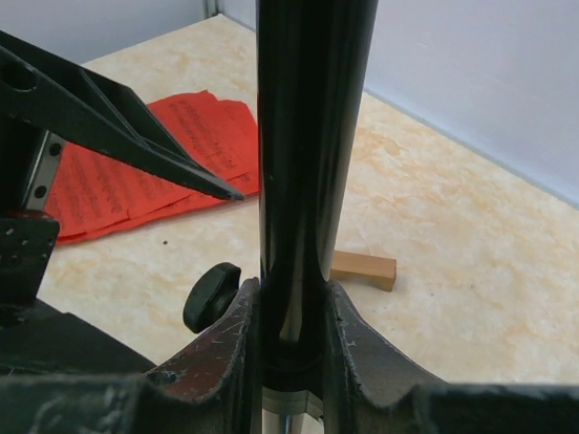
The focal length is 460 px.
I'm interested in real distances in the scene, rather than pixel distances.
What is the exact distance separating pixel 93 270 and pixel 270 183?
16.86 inches

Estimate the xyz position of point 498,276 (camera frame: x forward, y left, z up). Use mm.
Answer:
(481, -228, -64)

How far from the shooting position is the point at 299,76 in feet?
0.250

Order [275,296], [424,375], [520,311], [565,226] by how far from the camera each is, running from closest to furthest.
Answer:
1. [424,375]
2. [275,296]
3. [520,311]
4. [565,226]

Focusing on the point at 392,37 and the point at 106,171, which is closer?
the point at 106,171

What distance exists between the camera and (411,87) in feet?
2.242

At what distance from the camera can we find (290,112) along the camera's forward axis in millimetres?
79

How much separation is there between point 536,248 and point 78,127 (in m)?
0.508

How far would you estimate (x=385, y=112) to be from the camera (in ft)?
2.225

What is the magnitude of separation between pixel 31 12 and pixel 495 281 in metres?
0.747

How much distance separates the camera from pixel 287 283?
111mm

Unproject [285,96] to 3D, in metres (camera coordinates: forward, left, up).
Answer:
(0.078, 0.001, 0.020)

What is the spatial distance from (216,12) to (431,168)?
56.3 cm

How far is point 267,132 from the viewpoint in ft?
0.273

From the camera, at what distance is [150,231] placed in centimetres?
50.5

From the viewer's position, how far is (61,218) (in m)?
0.507

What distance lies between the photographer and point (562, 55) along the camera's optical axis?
1.697ft

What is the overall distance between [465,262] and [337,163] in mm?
448

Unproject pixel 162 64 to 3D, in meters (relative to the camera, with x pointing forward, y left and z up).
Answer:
(0.739, 0.203, 0.244)

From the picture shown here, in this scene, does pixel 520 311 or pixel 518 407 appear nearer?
pixel 518 407

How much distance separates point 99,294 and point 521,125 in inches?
21.68

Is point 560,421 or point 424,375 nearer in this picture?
point 560,421

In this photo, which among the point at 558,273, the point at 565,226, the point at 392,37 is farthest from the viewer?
the point at 392,37
